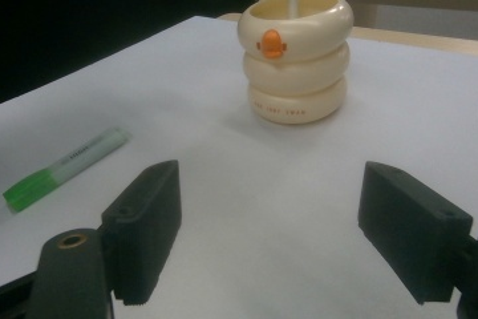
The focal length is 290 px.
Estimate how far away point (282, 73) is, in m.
0.249
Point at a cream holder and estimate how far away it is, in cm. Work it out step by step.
Position in the image: (296, 61)
Endpoints: (243, 61), (348, 61)
Apparent span = 348 - 243 = 105 px
Actual span ~ 9.5 cm
Distance from the camera = focal length * actual span / apparent span = 290 * 9.5 / 105 = 26.2 cm
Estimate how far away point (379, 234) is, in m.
0.092
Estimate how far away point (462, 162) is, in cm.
22.3
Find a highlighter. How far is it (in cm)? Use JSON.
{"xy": [49, 177], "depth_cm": 26.9}
